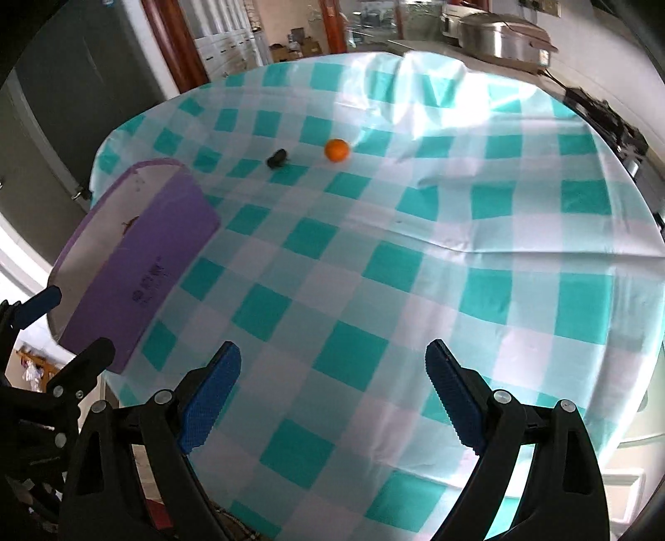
Operator: Check: the teal-and-white checked cloth seen at <373, 266> nearer than 20 cm to camera?
Robot: Nope
Operator: Answer this for the image: pixel <222, 124> closer to the camera than pixel <486, 150>?
Robot: Nope
Operator: Which of these two is further from the camera: pixel <530, 299>, the dark fruit seen at <277, 157>?
Robot: The dark fruit seen at <277, 157>
Operator: How far back from the lens is pixel <247, 293>? Answer in centimeters.
Robot: 28.6 cm
Operator: farther from camera: pixel <337, 434> than pixel <390, 252>?
Robot: Nope
Operator: Distance of the teal-and-white checked cloth seen at <373, 266> relative to the dark fruit seen at <277, 157>? Answer in centimeters.
Robot: 26.0 cm
Operator: I'd like the distance from the camera to pixel <350, 383>. Answer in centimeters.
Robot: 21.7 cm
